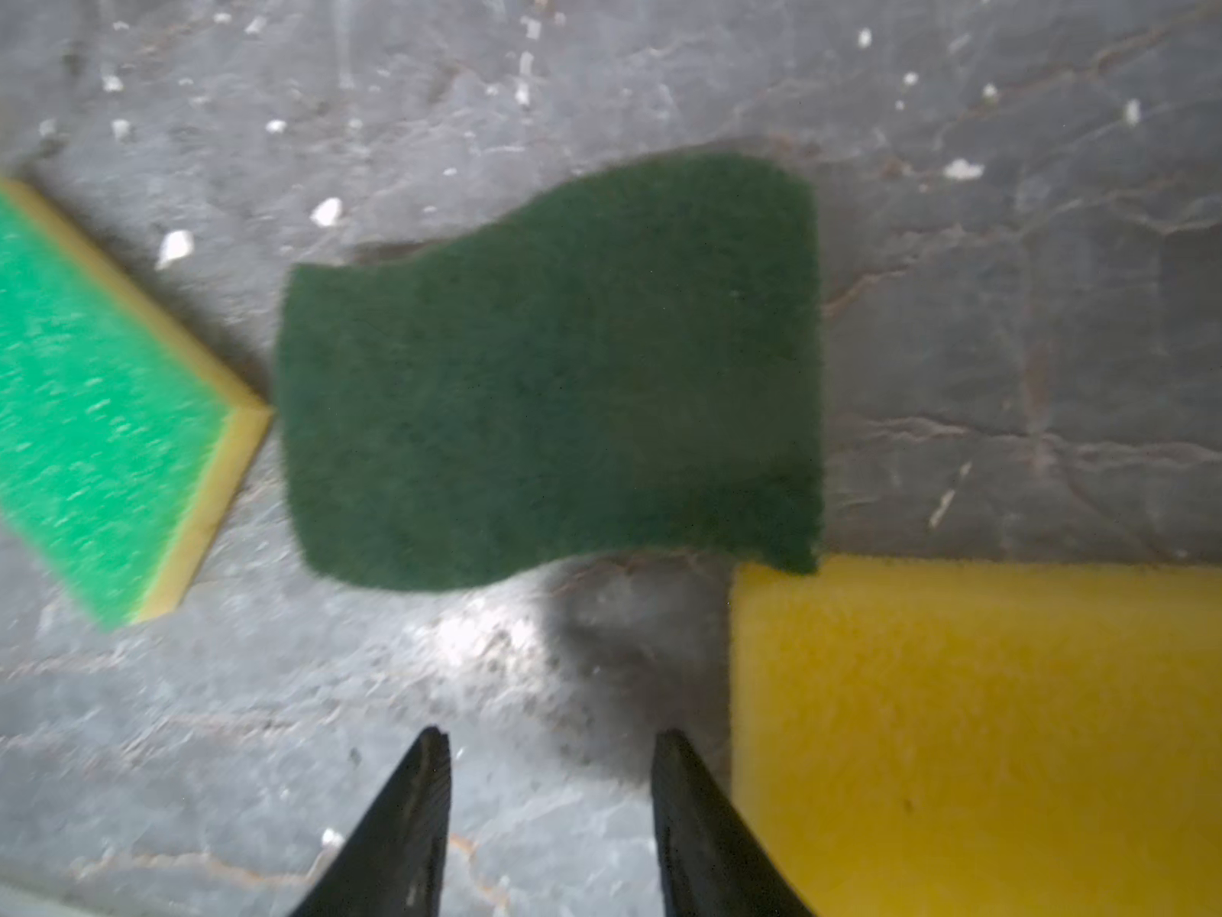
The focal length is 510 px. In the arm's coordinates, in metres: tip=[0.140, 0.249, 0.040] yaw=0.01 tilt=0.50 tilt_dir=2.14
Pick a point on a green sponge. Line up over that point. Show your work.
Green sponge: at (546, 390)
Going straight down, the gripper lands at: (583, 673)
Gap right in the image ≈ -0.001 m
Gap up in the image ≈ 0.062 m
Image right, in the arm's axes = (cos(yaw), sin(yaw)) = (cos(0.01), sin(0.01)) = (1.000, 0.010)
Image up, in the arm's axes = (-sin(yaw), cos(yaw)) = (-0.010, 1.000)
Move = gap right * image right + gap up * image up = -0.001 * (1.000, 0.010) + 0.062 * (-0.010, 1.000) = (-0.002, 0.062) m
Goal = tip + move = (0.140, 0.249) + (-0.002, 0.062) = (0.138, 0.311) m
Length of the move = sqrt((-0.002)^2 + 0.062^2) = 0.062 m
Lined up before moving (within 0.02 m)? 0.062 >= 0.02, so no
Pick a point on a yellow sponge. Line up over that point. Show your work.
Yellow sponge: at (1014, 740)
Going straight down, the gripper lands at: (583, 673)
Gap right in the image ≈ 0.076 m
Gap up in the image ≈ 0.008 m, after correcting for the viewing angle (in raw pixels, the point is below the landing spot)
Image right, in the arm's axes = (cos(yaw), sin(yaw)) = (cos(0.01), sin(0.01)) = (1.000, 0.010)
Image up, in the arm's axes = (-sin(yaw), cos(yaw)) = (-0.010, 1.000)
Move = gap right * image right + gap up * image up = 0.076 * (1.000, 0.010) + 0.008 * (-0.010, 1.000) = (0.076, 0.009) m
Goal = tip + move = (0.140, 0.249) + (0.076, 0.009) = (0.216, 0.258) m
Length of the move = sqrt(0.076^2 + 0.009^2) = 0.077 m
Lined up before moving (within 0.02 m)? 0.077 >= 0.02, so no
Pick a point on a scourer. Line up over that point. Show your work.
Scourer: at (88, 415)
Going straight down, the gripper lands at: (583, 673)
Gap right in the image ≈ -0.125 m
Gap up in the image ≈ 0.059 m
Image right, in the arm's axes = (cos(yaw), sin(yaw)) = (cos(0.01), sin(0.01)) = (1.000, 0.010)
Image up, in the arm's axes = (-sin(yaw), cos(yaw)) = (-0.010, 1.000)
Move = gap right * image right + gap up * image up = -0.125 * (1.000, 0.010) + 0.059 * (-0.010, 1.000) = (-0.126, 0.058) m
Goal = tip + move = (0.140, 0.249) + (-0.126, 0.058) = (0.014, 0.307) m
Length of the move = sqrt((-0.126)^2 + 0.058^2) = 0.139 m
Lined up before moving (within 0.02 m)? 0.139 >= 0.02, so no
